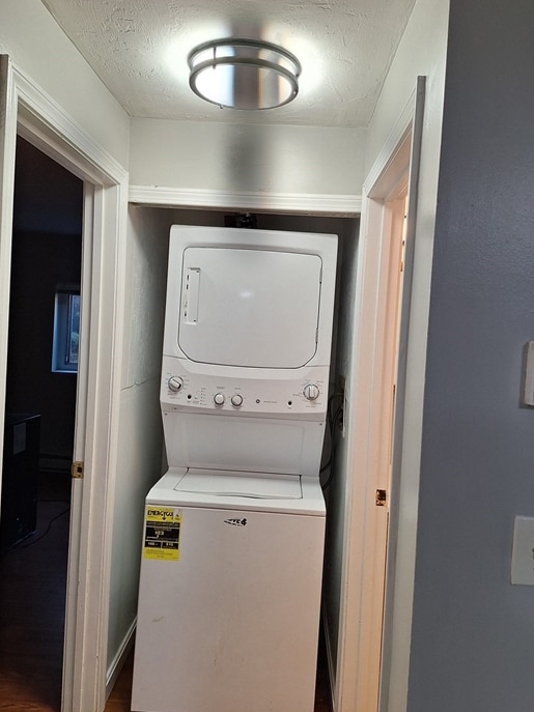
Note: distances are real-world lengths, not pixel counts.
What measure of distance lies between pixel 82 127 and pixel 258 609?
1713 millimetres

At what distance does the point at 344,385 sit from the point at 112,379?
95 cm

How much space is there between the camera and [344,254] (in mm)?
2460

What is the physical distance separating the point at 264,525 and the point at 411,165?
1358 mm

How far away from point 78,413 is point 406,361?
1.34 m

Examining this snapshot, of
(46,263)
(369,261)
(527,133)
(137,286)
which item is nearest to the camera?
(527,133)

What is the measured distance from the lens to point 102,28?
1358mm

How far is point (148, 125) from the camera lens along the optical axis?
1971 millimetres

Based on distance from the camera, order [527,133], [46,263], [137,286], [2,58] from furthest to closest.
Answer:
[46,263] > [137,286] > [2,58] > [527,133]

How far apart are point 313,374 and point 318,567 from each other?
713 millimetres

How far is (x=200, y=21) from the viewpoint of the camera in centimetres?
129

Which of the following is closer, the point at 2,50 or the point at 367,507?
the point at 2,50

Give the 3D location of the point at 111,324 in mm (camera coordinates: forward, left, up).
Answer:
(1947, 571, 115)

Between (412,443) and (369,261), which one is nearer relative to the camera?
(412,443)

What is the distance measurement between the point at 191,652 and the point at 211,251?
149 cm

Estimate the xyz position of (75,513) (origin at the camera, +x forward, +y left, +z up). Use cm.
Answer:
(197, 70, -58)

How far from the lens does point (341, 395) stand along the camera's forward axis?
2.39m

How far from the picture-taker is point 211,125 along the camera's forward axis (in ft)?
6.43

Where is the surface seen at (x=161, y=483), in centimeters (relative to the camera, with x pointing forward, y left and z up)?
(210, 42, -50)

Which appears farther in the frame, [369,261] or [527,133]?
[369,261]

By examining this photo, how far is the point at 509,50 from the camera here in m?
0.89

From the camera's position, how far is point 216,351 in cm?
211

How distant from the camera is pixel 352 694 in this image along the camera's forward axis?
1.90m
